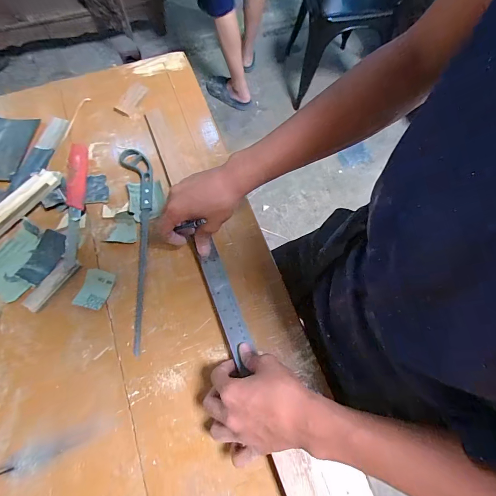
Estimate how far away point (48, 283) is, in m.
0.44
